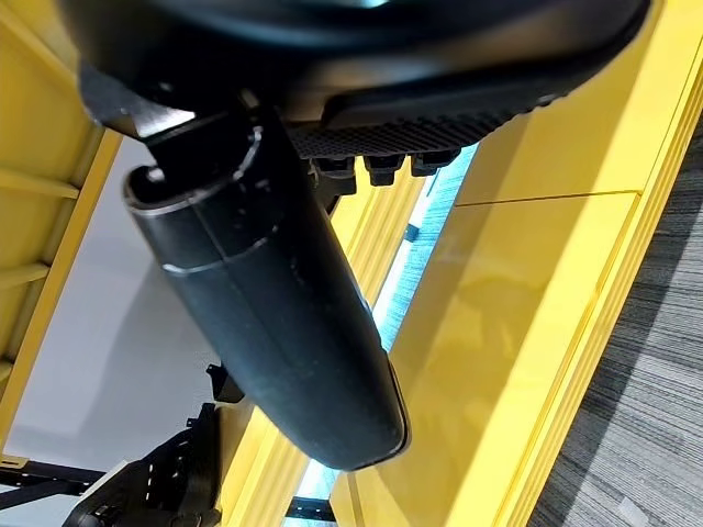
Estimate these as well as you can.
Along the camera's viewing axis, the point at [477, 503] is 0.48 m out.
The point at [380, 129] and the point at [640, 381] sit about 0.77 m from each other.
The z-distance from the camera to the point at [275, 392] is 0.08 m.
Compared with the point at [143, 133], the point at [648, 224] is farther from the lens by 0.40 m.
